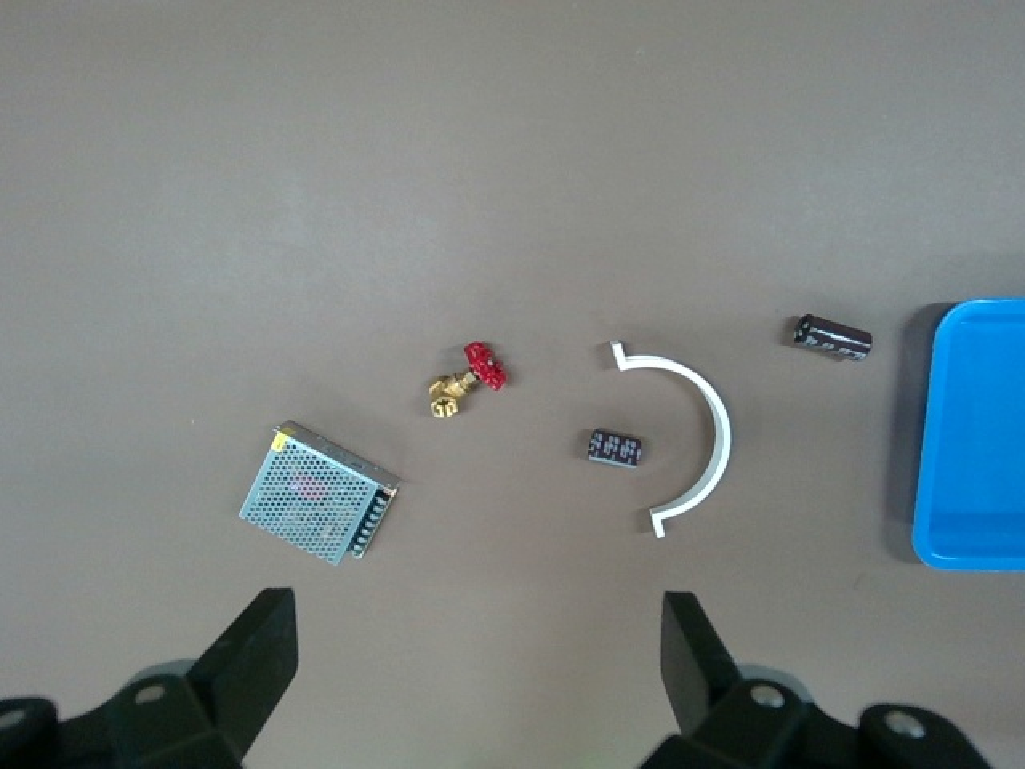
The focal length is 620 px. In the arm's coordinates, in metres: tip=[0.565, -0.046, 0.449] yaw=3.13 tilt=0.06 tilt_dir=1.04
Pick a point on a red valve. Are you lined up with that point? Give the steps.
Red valve: pixel (486, 367)
Where the gripper would land: (520, 391)
Gap right in the picture ≈ -0.031 m
Gap up in the picture ≈ 0.028 m
Picture right, in the arm's axes = (cos(yaw), sin(yaw)) = (cos(3.13), sin(3.13)) = (-1.000, 0.012)
Picture up, in the arm's axes = (-sin(yaw), cos(yaw)) = (-0.012, -1.000)
Move = gap right × picture right + gap up × picture up = -0.031 × (-1.000, 0.012) + 0.028 × (-0.012, -1.000) = (0.031, -0.028) m
Target = tip + move = (0.565, -0.046) + (0.031, -0.028) = (0.596, -0.074) m
Length of the move = √(0.031² + (-0.028)²) = 0.042 m
Lined up (within 0.02 m)? 0.042 ≥ 0.02, so no
